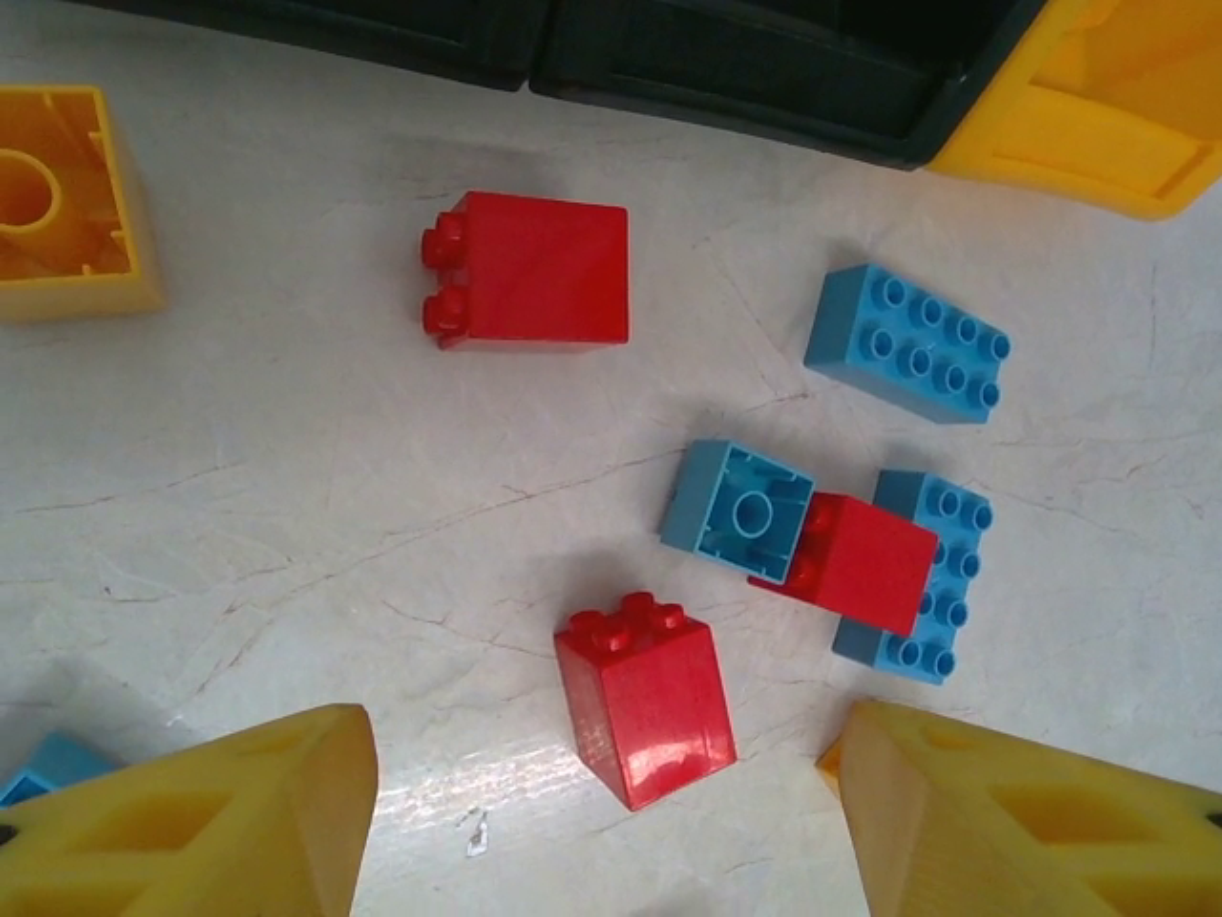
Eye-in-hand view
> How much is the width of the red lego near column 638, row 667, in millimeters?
41 mm.
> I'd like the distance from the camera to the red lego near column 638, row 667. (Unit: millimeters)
181 mm.
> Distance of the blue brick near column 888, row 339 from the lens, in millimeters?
222 mm.
